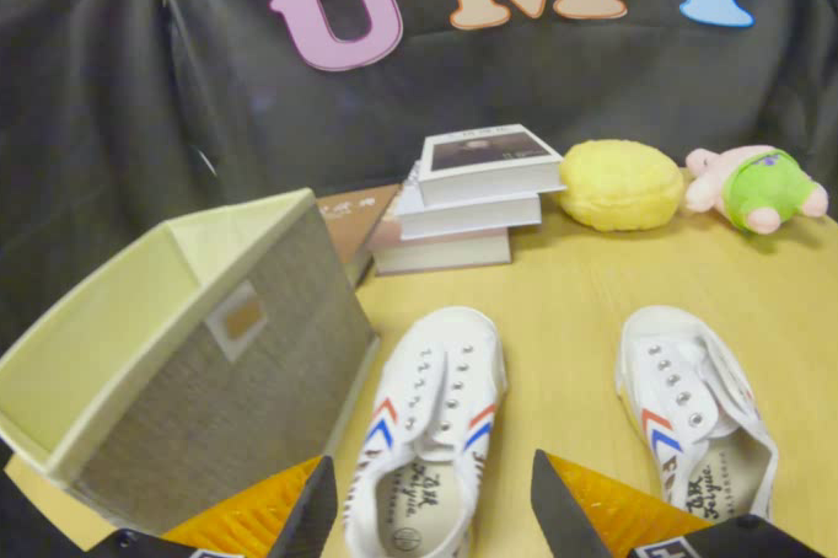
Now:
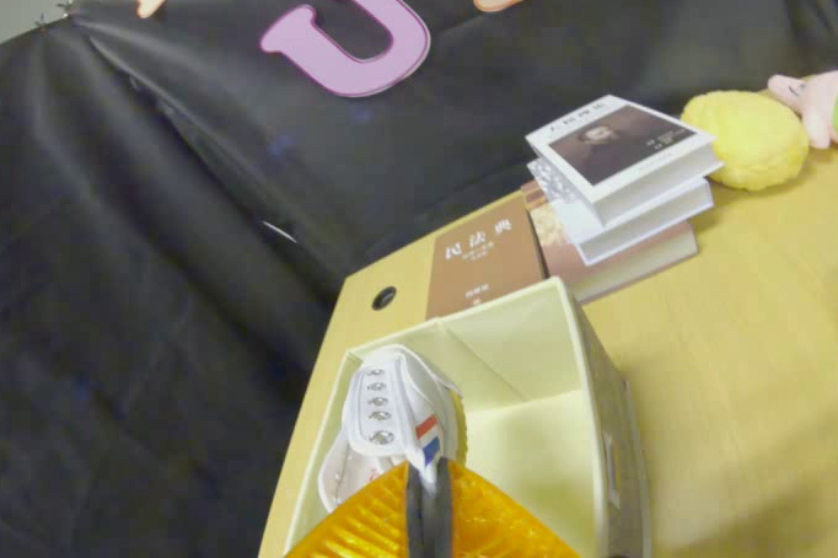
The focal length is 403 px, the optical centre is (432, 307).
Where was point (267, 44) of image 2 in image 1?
[275, 3]
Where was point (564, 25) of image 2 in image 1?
[528, 58]
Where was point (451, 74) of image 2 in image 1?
[406, 73]
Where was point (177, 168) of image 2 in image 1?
[153, 79]
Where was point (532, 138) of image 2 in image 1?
[429, 139]
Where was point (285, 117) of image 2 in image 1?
[258, 65]
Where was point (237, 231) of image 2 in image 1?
[169, 149]
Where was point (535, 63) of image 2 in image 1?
[482, 84]
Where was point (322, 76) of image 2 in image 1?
[301, 43]
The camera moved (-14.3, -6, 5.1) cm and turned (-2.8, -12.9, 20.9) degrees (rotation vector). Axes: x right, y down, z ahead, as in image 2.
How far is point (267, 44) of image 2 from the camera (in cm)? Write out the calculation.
In image 1: (275, 3)
Lens distortion: too large to triangulate
Depth by eye ≈ 63.4 cm
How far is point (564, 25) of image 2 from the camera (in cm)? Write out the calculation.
In image 1: (528, 58)
Lens distortion: too large to triangulate
Depth by eye ≈ 54.0 cm
